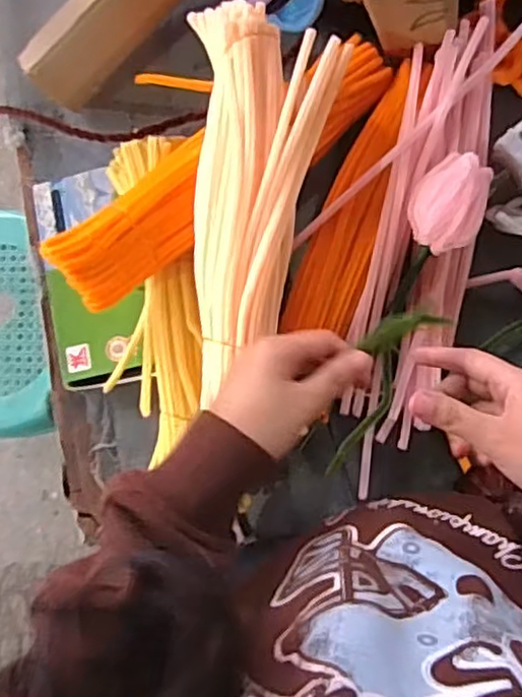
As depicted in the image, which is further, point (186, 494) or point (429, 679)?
point (186, 494)

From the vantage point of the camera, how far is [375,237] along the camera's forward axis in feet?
1.713

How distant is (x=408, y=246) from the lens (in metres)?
0.521

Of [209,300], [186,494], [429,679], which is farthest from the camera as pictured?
[209,300]

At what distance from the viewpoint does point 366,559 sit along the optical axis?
14.60 inches

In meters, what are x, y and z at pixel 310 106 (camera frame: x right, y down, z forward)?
(0.035, -0.170, 0.462)

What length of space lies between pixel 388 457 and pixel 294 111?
269 mm

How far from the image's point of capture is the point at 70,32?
0.545 metres

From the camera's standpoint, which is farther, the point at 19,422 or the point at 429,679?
the point at 19,422

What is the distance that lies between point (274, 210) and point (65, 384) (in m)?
0.239

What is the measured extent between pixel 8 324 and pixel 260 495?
54.3 cm

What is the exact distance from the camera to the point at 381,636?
1.003 feet

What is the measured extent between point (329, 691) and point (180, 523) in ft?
0.436

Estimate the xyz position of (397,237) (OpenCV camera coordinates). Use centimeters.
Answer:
(10.7, -8.8, 51.8)

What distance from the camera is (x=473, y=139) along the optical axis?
20.40 inches

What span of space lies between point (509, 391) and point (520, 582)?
108mm

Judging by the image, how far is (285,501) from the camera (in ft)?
1.839

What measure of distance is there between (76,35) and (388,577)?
1.544 feet

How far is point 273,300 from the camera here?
48.9cm

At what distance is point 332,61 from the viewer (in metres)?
0.459

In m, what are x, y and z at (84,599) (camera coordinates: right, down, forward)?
(-0.087, 0.124, 0.365)

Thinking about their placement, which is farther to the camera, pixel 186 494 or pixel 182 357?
pixel 182 357

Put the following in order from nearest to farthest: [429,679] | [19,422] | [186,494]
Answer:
[429,679], [186,494], [19,422]
